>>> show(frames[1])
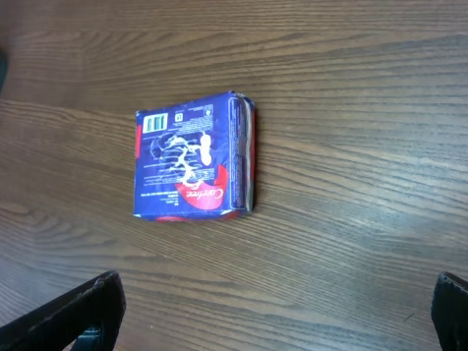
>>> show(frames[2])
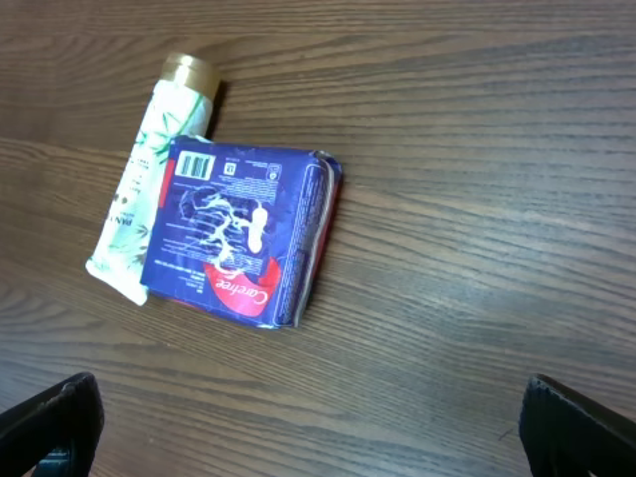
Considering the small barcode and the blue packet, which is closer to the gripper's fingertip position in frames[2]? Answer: The blue packet.
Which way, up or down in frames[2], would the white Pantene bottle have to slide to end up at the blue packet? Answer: Down.
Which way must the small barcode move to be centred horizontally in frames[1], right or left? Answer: Right.
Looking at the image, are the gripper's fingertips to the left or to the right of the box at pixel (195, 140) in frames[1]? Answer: Right.
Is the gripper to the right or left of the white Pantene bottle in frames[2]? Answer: Right.
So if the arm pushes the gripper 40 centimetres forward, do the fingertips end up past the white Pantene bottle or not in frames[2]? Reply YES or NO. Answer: YES.
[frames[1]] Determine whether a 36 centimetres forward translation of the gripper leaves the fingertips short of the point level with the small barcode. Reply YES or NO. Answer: NO.
